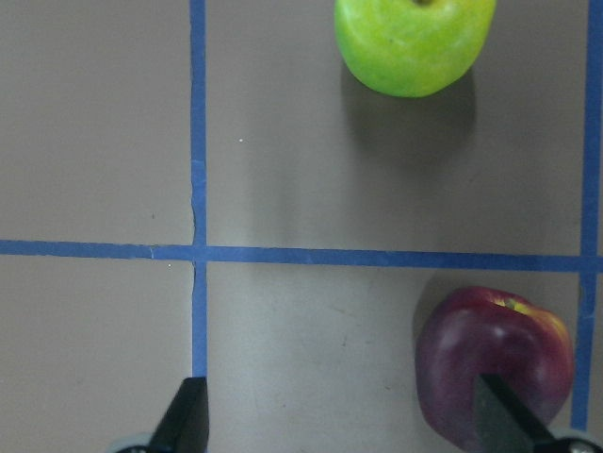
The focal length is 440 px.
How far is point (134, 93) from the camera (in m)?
0.28
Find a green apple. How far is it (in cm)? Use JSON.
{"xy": [405, 47], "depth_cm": 20.3}
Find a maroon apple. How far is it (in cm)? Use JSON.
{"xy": [484, 329], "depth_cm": 21.4}
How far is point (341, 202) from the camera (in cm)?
27.5
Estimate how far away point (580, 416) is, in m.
0.27
